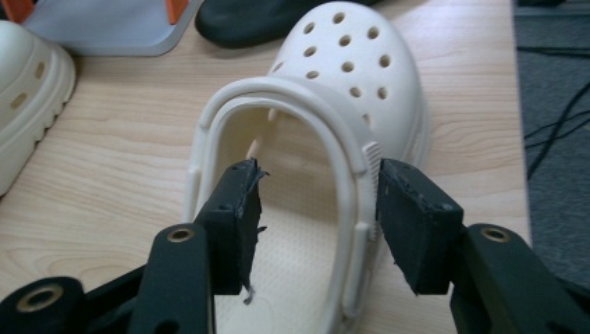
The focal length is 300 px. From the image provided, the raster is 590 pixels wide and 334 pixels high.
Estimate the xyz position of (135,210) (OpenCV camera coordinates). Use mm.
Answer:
(-120, 34, 228)

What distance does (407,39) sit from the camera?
0.829ft

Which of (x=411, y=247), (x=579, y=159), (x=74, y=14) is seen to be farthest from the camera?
(x=579, y=159)

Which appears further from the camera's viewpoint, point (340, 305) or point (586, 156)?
point (586, 156)

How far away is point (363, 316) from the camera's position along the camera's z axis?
0.544ft

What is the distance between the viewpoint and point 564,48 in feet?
3.456

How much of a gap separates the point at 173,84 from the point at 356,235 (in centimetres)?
24.8

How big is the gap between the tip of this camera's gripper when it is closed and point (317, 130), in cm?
2.0

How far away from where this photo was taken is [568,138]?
905 millimetres

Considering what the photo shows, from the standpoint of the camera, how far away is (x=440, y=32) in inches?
9.80

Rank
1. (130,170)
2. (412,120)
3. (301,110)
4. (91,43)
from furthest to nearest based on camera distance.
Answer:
(91,43) > (130,170) > (412,120) > (301,110)

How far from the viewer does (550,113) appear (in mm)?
955

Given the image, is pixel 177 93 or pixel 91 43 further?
pixel 91 43

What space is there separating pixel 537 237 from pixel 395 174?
3.148 feet

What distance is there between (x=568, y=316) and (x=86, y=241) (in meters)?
0.267

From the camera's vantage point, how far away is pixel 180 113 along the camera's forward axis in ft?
0.872

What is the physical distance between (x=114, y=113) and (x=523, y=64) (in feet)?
4.232

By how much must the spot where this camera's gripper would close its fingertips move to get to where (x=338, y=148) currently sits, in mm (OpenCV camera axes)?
(8, -13, 0)

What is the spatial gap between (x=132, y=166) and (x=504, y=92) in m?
0.289

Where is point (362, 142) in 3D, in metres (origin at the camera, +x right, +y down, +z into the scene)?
(0.023, -0.008, 0.102)

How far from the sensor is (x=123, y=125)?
0.273 metres

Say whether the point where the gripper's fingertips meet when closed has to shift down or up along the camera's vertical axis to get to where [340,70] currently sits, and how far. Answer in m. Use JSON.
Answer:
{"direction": "up", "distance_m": 0.058}

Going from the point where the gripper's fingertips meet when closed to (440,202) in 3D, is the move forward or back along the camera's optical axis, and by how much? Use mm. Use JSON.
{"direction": "back", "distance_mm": 40}

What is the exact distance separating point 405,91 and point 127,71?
0.282m

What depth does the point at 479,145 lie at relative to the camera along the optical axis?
0.649 ft

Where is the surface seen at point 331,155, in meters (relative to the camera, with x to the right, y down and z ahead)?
(0.014, -0.004, 0.113)

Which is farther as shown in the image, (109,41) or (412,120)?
(109,41)
